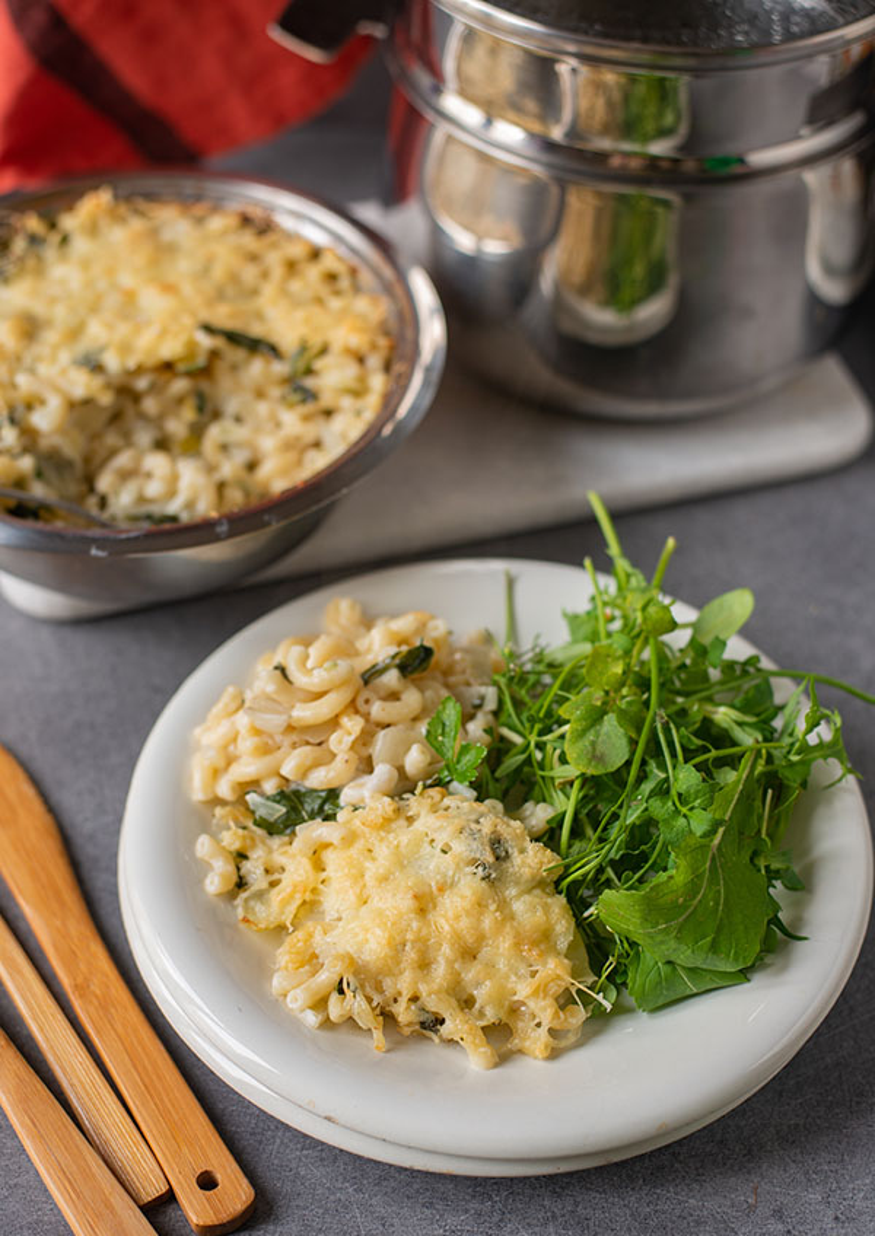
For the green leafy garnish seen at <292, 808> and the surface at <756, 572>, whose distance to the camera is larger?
The surface at <756, 572> is farther.

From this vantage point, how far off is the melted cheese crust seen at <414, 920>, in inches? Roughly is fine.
The depth is 26 inches.

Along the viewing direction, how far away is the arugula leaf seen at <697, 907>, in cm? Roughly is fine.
That's 64 centimeters.

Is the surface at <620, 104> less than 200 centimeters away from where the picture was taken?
yep

